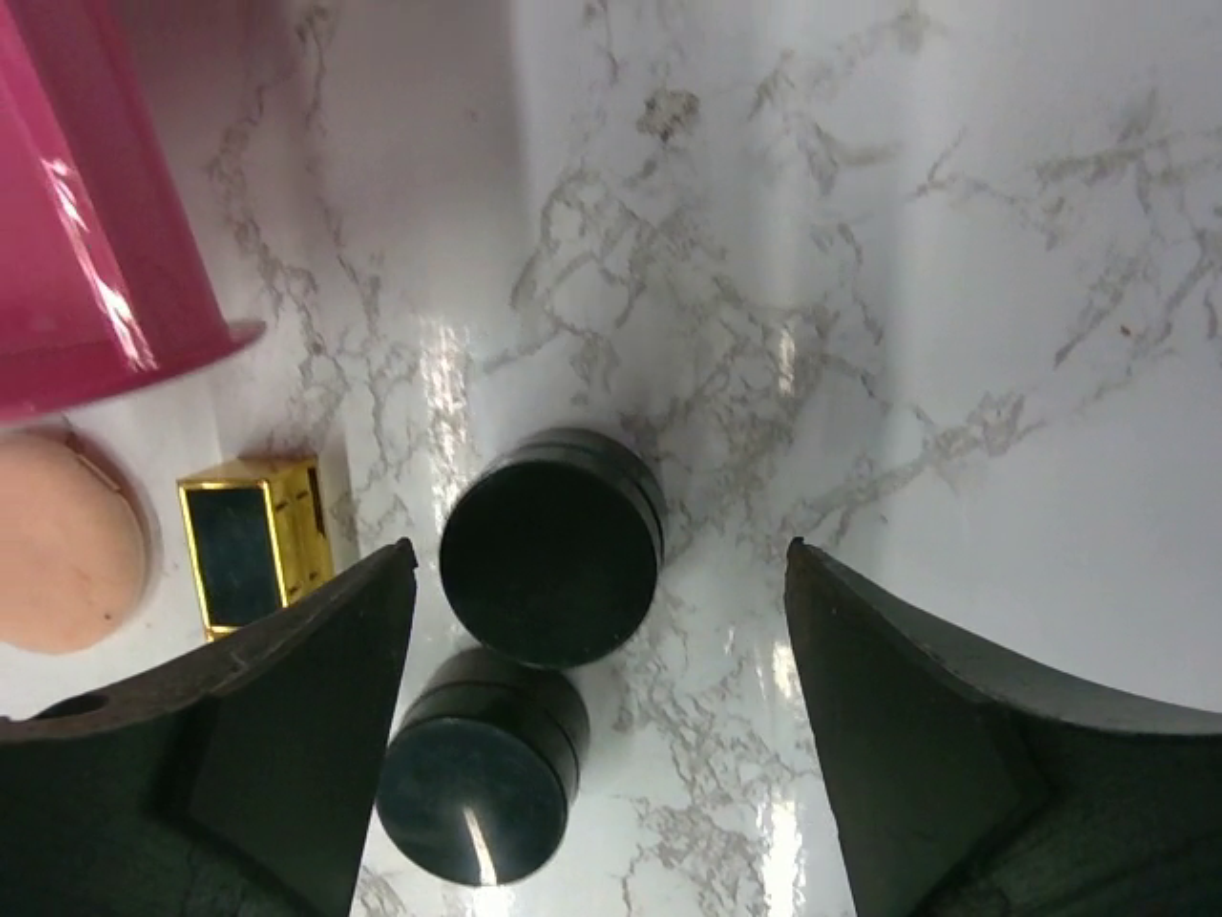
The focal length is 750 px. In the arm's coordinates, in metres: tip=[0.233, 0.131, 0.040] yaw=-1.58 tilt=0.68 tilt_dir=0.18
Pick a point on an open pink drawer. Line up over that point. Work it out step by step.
Open pink drawer: pixel (96, 191)
Where the gripper would land: (598, 564)
Gap right in the image ≈ -0.052 m
Gap up in the image ≈ 0.064 m
Image right, in the arm's axes = (cos(yaw), sin(yaw)) = (cos(-1.58), sin(-1.58)) = (-0.009, -1.000)
Image up, in the arm's axes = (-sin(yaw), cos(yaw)) = (1.000, -0.009)
Move = gap right · image right + gap up · image up = -0.052 · (-0.009, -1.000) + 0.064 · (1.000, -0.009) = (0.064, 0.051) m
Target = tip + move = (0.233, 0.131) + (0.064, 0.051) = (0.297, 0.182) m
Distance to move = √(0.064² + 0.051²) = 0.082 m
Lined up before the move (within 0.02 m)? 0.082 ≥ 0.02, so no
